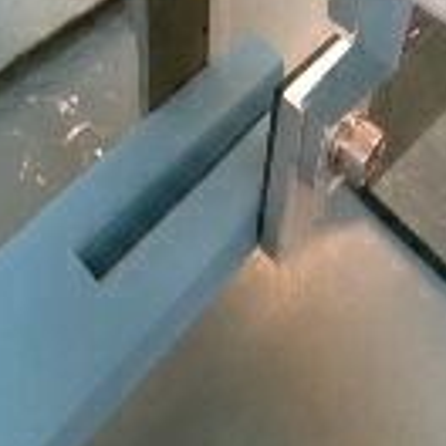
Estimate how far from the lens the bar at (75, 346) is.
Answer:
around 11.7cm
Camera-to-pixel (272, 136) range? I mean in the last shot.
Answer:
around 12.5cm
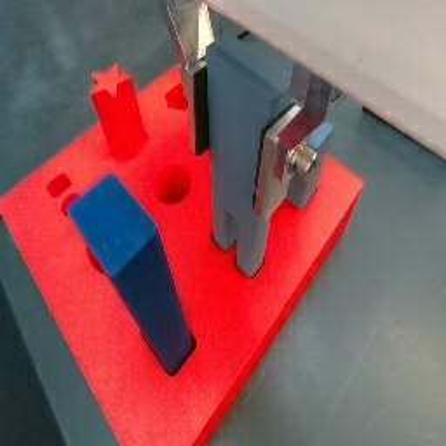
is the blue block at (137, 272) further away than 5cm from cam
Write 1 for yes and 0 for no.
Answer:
1
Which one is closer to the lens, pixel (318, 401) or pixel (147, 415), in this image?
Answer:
pixel (147, 415)
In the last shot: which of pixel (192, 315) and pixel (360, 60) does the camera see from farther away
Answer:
pixel (192, 315)
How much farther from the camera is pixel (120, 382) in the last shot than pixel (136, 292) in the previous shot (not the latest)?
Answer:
4.4cm
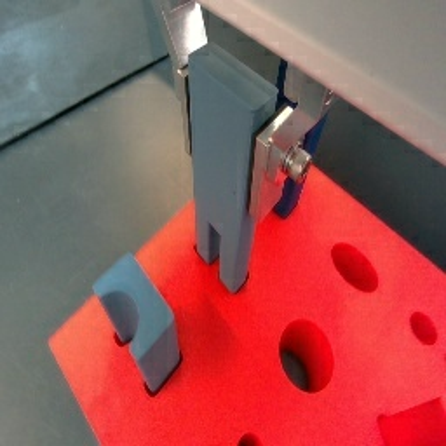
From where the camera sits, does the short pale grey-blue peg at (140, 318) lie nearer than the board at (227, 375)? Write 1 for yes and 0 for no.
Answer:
1
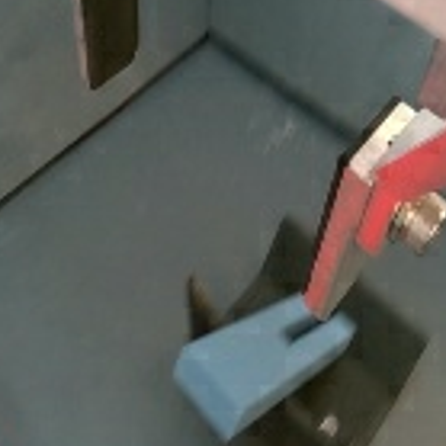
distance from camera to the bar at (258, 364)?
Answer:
around 27.3cm
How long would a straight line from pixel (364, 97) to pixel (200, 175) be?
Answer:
around 15.8cm
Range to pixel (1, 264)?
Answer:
around 41.2cm
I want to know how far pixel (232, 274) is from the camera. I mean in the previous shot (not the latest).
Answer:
around 17.9cm
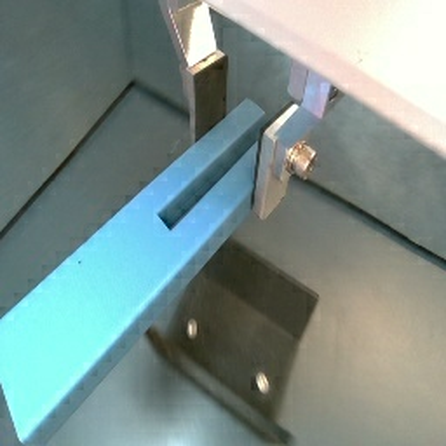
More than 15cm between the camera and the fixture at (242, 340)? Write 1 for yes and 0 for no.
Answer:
1
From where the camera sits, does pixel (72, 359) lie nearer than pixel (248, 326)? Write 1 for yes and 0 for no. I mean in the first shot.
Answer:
1
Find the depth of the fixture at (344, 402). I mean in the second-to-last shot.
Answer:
around 34.7cm
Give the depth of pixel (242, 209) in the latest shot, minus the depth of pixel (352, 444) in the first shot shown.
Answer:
-2.9cm
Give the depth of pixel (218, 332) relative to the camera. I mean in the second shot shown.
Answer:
around 18.1cm
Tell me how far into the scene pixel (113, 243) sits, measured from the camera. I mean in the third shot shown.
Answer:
around 26.4cm
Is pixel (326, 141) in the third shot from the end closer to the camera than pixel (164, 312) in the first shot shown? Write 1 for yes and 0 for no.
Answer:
0
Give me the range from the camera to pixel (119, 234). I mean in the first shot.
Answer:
around 13.7cm
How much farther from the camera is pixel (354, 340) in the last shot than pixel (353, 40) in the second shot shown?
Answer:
21.5cm
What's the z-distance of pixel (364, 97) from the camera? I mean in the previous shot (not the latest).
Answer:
around 47.7cm
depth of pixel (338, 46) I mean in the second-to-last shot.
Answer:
around 49.2cm
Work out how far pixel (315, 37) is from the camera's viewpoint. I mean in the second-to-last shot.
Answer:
around 50.3cm
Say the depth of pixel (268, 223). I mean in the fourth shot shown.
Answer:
around 43.8cm
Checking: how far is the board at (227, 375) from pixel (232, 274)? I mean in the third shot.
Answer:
around 4.7cm
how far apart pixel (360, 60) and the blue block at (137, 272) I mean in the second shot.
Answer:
around 8.2cm
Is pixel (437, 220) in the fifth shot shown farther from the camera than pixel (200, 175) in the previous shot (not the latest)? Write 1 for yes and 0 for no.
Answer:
0
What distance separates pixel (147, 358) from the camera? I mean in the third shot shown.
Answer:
around 12.8cm
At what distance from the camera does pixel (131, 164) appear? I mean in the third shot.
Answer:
around 31.1cm
